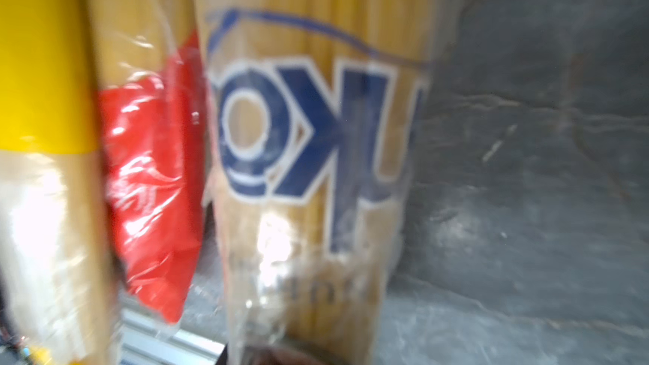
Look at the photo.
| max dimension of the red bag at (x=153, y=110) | 4.4 in |
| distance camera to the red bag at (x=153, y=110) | 3.6 in |
